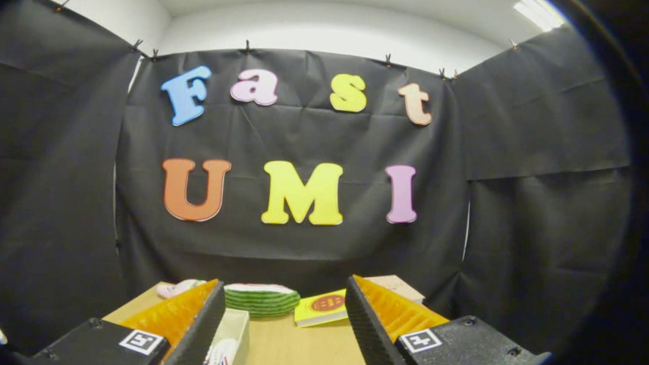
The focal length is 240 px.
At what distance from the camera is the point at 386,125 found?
118.6cm

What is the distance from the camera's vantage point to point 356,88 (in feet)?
3.927

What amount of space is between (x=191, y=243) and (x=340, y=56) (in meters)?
1.413

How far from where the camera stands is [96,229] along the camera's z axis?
0.683 metres

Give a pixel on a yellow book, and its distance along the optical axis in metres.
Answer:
(322, 307), 0.741 metres

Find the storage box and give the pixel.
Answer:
(224, 361)

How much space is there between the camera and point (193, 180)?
0.966 m

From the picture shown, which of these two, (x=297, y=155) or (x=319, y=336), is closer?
(x=319, y=336)

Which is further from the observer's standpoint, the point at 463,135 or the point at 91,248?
the point at 463,135

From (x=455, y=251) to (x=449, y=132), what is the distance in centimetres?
79.4

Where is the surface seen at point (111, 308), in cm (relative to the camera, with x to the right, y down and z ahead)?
(-104.3, 76.0, 63.7)

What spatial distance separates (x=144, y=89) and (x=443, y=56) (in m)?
2.133

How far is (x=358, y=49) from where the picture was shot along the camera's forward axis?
51.47 inches

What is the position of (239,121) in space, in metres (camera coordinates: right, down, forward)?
(-0.398, -0.342, 1.047)

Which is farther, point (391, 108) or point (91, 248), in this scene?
point (391, 108)

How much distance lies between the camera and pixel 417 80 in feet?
4.280

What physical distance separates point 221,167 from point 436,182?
3.627 ft

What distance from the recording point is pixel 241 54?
1.117 meters

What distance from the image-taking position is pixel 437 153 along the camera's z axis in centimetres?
122.3
